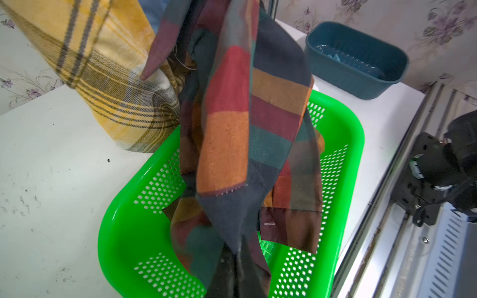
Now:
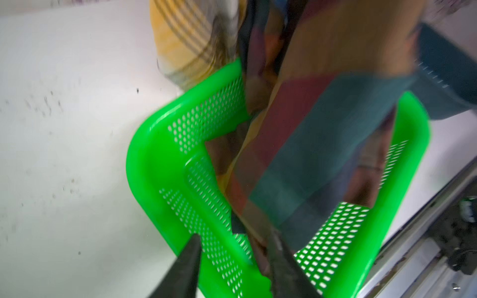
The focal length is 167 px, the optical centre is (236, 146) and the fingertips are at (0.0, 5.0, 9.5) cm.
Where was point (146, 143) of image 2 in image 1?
[114, 227]
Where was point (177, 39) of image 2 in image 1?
[124, 125]
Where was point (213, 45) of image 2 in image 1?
[159, 115]
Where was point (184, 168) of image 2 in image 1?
[162, 227]
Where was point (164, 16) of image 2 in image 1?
[106, 116]
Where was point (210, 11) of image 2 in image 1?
[146, 97]
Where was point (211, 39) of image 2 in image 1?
[155, 113]
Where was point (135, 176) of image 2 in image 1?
[108, 262]
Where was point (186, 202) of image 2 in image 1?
[170, 260]
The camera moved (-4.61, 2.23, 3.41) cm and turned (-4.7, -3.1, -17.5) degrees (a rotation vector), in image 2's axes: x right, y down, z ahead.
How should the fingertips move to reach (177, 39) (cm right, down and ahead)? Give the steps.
Match in image 1: (124, 125)
Lens distortion: small, but non-square pixels can throw off triangulation
Depth by eye ≈ 15.9 cm
Right of the camera ≈ -5.6 cm
Down from the camera ≈ -9.6 cm
From the fingertips = (right, down, depth) - fingertips = (-5.6, -9.6, 15.9) - (0.0, 5.0, 9.5) = (-5.6, -14.6, 6.4) cm
Would closing now pinch that exact spot? no
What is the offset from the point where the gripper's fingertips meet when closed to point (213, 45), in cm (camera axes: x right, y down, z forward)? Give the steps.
Match in image 1: (159, 115)
Lens distortion: small, but non-square pixels can throw off triangulation
Depth by eye ≈ 17.8 cm
Right of the camera ≈ -2.4 cm
Down from the camera ≈ -10.1 cm
From the fingertips = (right, down, depth) - fingertips = (-2.4, -10.1, 17.8) - (0.0, 5.0, 9.5) = (-2.4, -15.1, 8.3) cm
Would closing now pinch that exact spot? no
